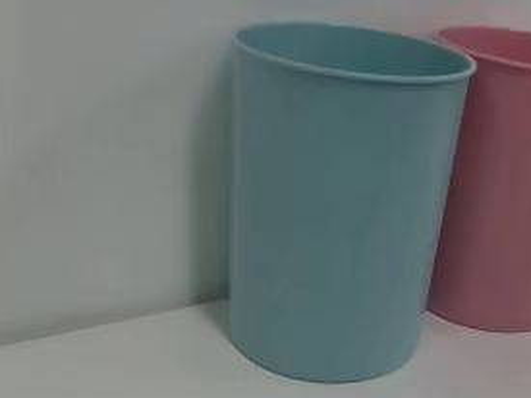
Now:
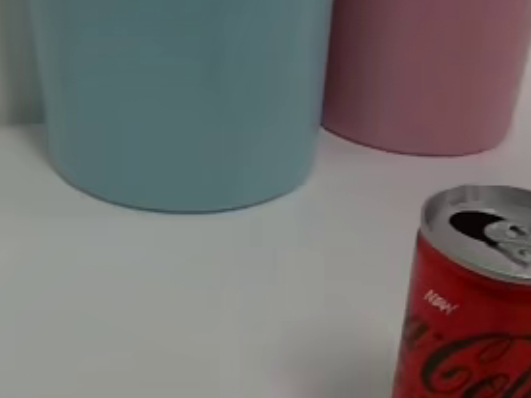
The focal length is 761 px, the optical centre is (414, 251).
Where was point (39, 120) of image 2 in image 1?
[218, 300]
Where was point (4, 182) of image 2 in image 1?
[201, 355]
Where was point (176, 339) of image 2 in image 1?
out of view
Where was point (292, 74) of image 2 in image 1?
[412, 285]
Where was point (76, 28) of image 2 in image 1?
[271, 259]
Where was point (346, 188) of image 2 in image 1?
[444, 360]
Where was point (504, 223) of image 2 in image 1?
out of view
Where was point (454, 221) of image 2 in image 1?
out of view
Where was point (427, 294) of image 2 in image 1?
out of view
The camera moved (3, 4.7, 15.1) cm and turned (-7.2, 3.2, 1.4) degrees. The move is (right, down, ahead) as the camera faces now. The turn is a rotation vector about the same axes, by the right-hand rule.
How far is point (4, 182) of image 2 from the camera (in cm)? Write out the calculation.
Match in image 1: (201, 355)
Lens distortion: small
Corrected for the turn = (201, 355) rotated by (7.2, -3.2, -1.4) degrees = (158, 265)
Disparity in x = 158 - 4 = 154 px
Pixels from centre = 158 - 414 = -256 px
Depth = (focal length * move right - pixels from centre * move ahead) / disparity = (761 * 3 - (-256) * 15.1) / 154 = (2283 - (-3865.6)) / 154 = 6148.6 / 154 = 39.9 cm
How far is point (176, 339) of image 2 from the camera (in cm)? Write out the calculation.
Match in image 1: out of view, so can't triangulate
Estimated depth ≈ 31.0 cm
